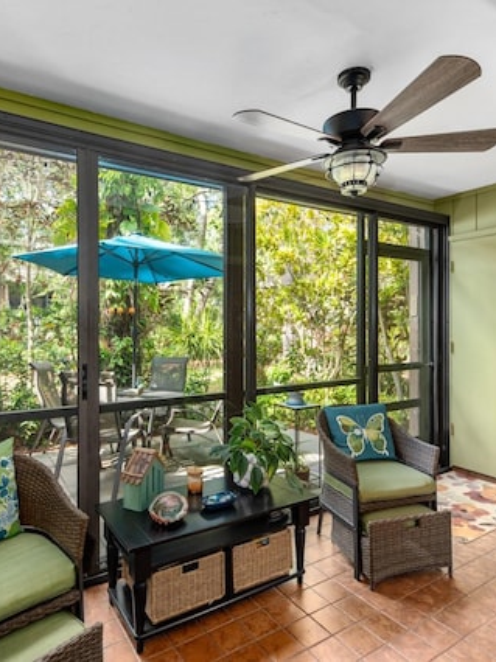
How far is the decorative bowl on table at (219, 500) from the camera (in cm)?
225.0
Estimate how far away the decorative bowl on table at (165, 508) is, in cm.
209.6
